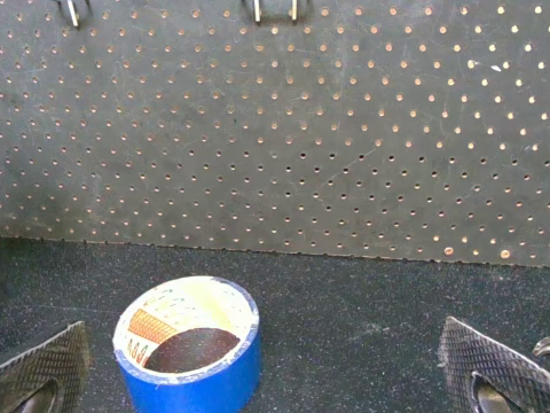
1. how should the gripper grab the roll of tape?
pinch it across its outer sides
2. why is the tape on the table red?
it's actually blue
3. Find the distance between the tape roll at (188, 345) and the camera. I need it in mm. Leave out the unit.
280
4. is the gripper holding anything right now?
no, it's empty
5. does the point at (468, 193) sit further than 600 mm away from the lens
no
